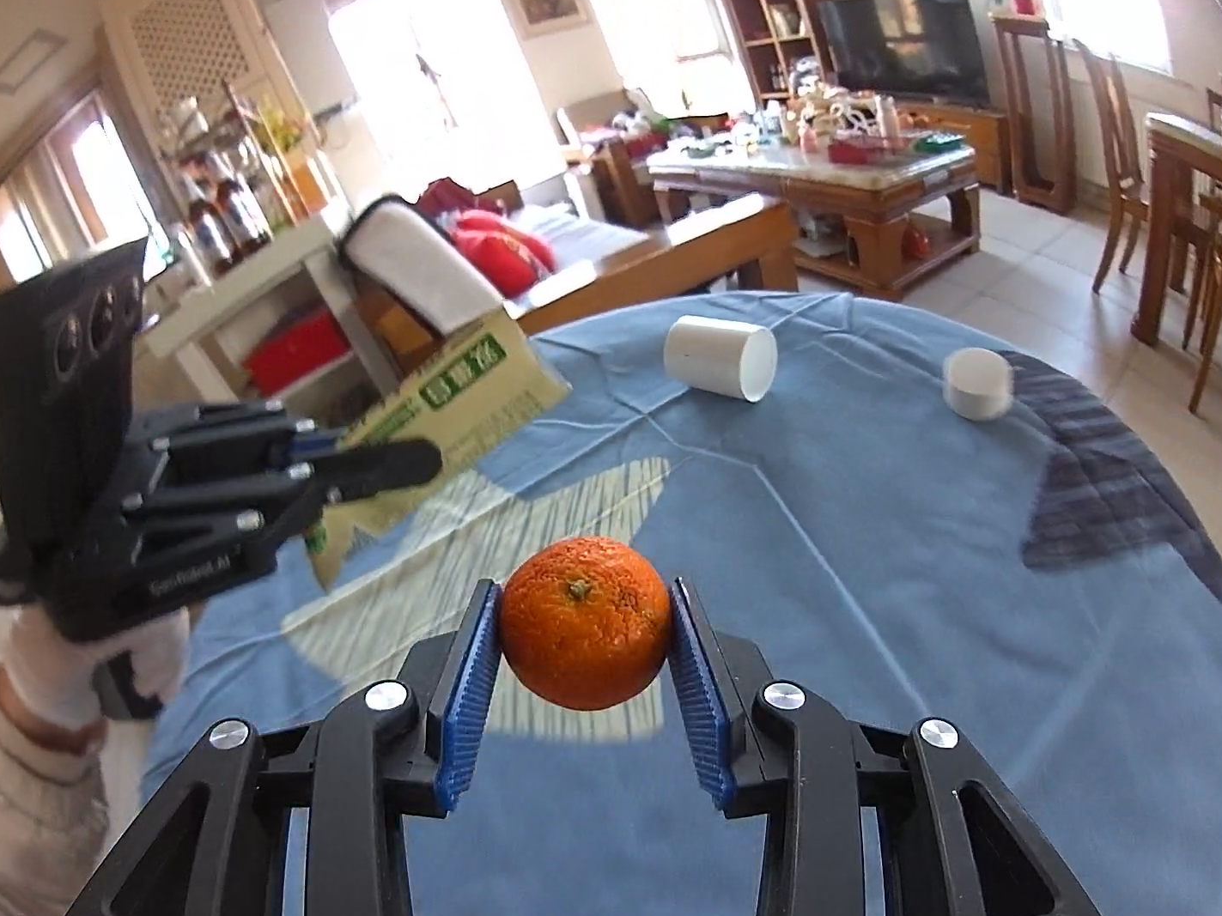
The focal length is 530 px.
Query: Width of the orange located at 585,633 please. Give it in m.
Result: Maybe 0.038 meters.
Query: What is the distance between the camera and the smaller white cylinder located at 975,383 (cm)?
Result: 21.3 centimeters.
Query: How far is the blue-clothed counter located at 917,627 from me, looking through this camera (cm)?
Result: Maybe 16.4 centimeters.
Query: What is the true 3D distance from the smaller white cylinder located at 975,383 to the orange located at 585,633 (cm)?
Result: Estimated: 24.3 centimeters.
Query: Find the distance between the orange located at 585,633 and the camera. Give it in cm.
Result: It's 10.3 centimeters away.
